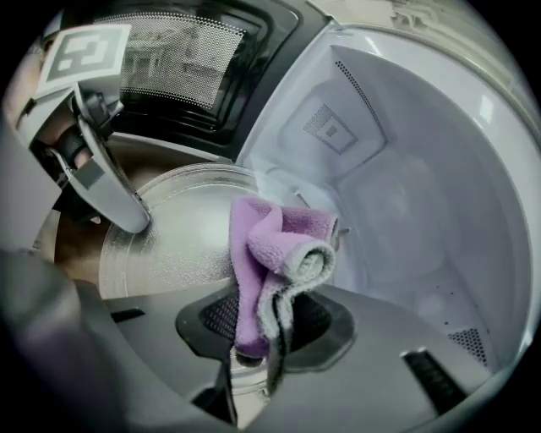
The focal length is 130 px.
How far does the camera sit from the plate at (173,227)? [inches] Roughly is fine. Digits only.
Answer:
4
What's the additional depth of the point at (164,168) compared with the point at (277,219)? [inches] Roughly is fine. Digits only.
Answer:
2
Need the closer of the point at (183,272) and the point at (210,123) to the camera.
Answer:
point at (183,272)
Tell me how far into the scene the point at (330,102) sits, measured from the camera. [inches] Roughly is fine. Digits only.
Answer:
6
Has the point at (215,166) got more than 10in of space between it and the camera?
Answer:
No
How far is the point at (210,123) from the plate at (173,227)? [inches] Roughly is fine. Digits only.
Answer:
6
